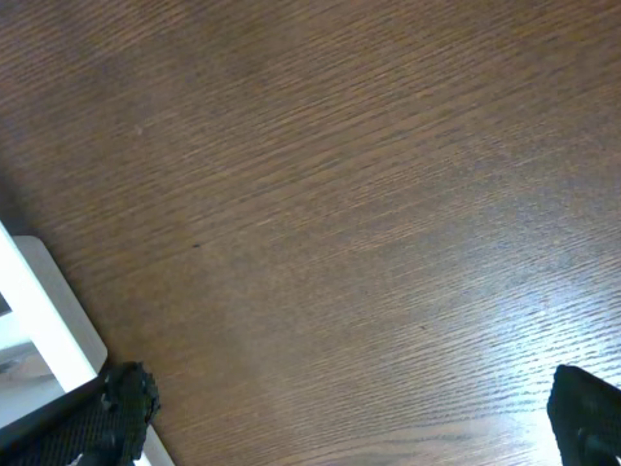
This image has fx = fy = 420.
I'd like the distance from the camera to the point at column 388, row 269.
22.8 cm
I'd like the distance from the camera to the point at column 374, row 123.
21.0 cm
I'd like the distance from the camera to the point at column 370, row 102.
20.8 cm
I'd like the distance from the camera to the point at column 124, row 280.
24.6 cm
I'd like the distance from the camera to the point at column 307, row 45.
20.5 cm
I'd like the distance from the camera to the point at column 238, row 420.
26.1 cm
